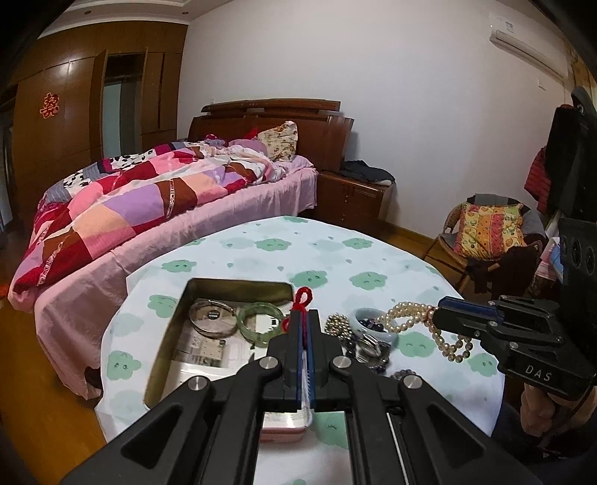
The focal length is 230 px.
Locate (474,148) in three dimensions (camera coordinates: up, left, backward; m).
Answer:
(0.870, -1.385, -1.285)

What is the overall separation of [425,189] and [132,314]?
2.007m

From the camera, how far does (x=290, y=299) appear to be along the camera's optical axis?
326 millimetres

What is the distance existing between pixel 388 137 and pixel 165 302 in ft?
6.337

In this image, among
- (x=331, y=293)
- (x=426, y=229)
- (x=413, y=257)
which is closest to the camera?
(x=331, y=293)

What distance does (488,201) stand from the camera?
38.90 inches

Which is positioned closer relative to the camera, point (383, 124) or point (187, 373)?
point (187, 373)

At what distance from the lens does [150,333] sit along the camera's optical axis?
0.799 ft

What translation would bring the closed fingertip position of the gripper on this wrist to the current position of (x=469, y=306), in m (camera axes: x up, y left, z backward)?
(-0.003, -0.129, -0.007)

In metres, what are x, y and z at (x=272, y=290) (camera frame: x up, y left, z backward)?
(-0.046, 0.040, -0.315)

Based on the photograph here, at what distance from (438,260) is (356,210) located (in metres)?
0.740

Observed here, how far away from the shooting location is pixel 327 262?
432 millimetres

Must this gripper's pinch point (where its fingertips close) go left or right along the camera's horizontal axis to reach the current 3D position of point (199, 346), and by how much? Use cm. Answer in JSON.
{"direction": "left", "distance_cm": 12.5}

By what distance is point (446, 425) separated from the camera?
0.149 feet

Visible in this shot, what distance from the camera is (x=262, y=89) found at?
75.67 inches

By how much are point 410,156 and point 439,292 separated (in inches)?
65.12

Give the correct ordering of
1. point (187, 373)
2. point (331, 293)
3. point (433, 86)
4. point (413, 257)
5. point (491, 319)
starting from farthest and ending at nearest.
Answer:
point (433, 86), point (413, 257), point (331, 293), point (187, 373), point (491, 319)

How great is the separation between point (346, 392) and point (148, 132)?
11.823 ft

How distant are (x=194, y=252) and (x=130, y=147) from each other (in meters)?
3.459

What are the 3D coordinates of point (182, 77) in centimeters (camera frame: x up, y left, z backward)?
(269.7, 176.9, -228.5)

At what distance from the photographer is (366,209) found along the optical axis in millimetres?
1602

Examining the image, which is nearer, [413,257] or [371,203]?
[413,257]

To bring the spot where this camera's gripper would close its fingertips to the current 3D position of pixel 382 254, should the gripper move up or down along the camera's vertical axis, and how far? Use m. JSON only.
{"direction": "up", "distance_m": 0.040}

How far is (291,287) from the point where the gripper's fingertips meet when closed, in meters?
0.178

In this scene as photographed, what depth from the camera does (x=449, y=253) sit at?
0.944 m

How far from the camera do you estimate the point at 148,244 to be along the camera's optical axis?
718mm

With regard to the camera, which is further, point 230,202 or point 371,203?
point 371,203
